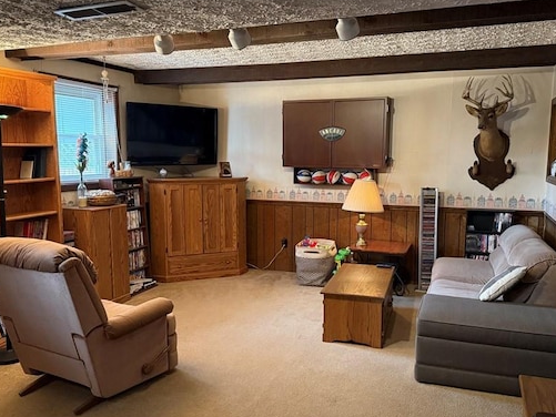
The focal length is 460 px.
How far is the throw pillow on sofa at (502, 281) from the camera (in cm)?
317.8
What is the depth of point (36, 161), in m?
3.951
